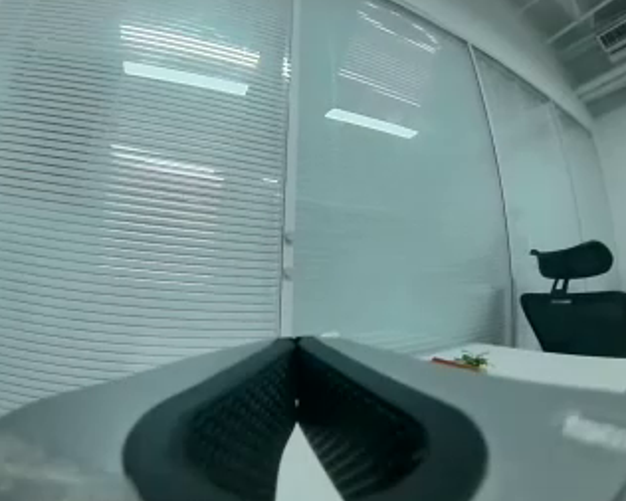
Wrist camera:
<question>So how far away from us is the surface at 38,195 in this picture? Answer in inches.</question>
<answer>21.6 in.</answer>
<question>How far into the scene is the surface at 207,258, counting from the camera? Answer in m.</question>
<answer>0.733 m.</answer>
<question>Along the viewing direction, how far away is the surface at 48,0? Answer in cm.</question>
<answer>50.4 cm.</answer>
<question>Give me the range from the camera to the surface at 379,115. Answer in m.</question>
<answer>0.991 m.</answer>
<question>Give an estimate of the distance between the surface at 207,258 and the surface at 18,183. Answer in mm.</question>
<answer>524 mm.</answer>
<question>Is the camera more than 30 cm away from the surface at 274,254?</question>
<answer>Yes.</answer>
